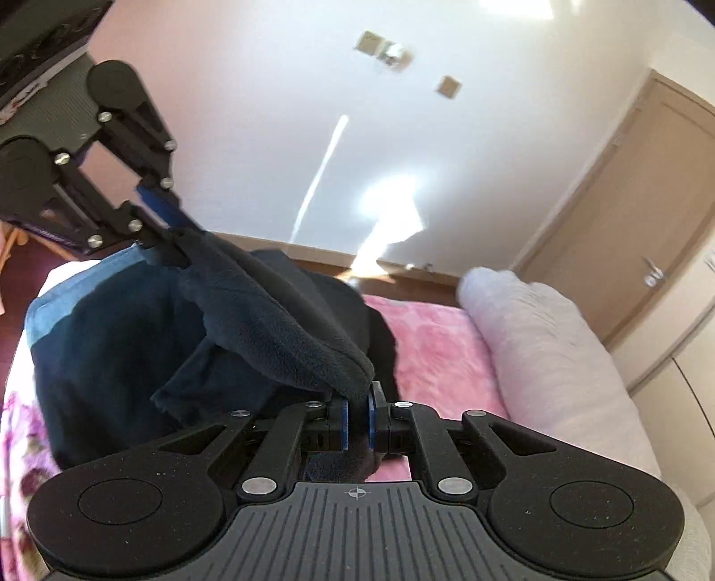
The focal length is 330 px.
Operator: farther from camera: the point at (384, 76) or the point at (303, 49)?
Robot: The point at (384, 76)
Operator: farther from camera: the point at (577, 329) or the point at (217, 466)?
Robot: The point at (577, 329)
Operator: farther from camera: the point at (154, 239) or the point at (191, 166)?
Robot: The point at (191, 166)
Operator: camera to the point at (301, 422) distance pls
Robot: ~8.4 cm
